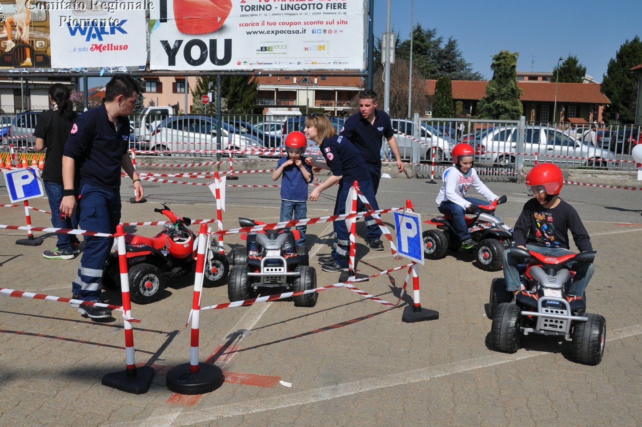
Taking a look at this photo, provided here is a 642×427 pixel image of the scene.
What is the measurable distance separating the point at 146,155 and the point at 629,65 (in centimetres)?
6208

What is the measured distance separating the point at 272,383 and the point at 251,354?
57 centimetres

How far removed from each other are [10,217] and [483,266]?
318 inches

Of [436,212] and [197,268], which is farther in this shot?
[436,212]

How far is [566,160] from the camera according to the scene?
18.9m

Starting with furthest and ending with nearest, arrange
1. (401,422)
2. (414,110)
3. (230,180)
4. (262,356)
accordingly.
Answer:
(414,110) > (230,180) > (262,356) > (401,422)

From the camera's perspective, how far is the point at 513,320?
4.68m

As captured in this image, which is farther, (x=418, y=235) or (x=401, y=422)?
(x=418, y=235)

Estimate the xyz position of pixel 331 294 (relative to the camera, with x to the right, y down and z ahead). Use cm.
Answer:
(12, 88, 639)

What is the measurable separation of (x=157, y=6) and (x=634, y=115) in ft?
190

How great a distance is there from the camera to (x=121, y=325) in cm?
532

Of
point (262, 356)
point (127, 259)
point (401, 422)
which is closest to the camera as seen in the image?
point (401, 422)

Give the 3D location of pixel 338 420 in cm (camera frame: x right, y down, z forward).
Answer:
(11, 131, 371)

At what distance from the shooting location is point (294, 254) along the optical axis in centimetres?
609

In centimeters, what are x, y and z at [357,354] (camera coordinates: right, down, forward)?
(30, 114, 478)

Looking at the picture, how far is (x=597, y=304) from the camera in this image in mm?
6124

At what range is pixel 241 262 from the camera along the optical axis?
6529 mm

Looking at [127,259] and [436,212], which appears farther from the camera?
[436,212]

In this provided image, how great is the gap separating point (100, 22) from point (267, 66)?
5753mm

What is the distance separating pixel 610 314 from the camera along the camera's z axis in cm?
583

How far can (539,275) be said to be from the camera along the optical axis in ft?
15.7

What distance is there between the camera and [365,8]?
16.9 m

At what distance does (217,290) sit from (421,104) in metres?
51.8
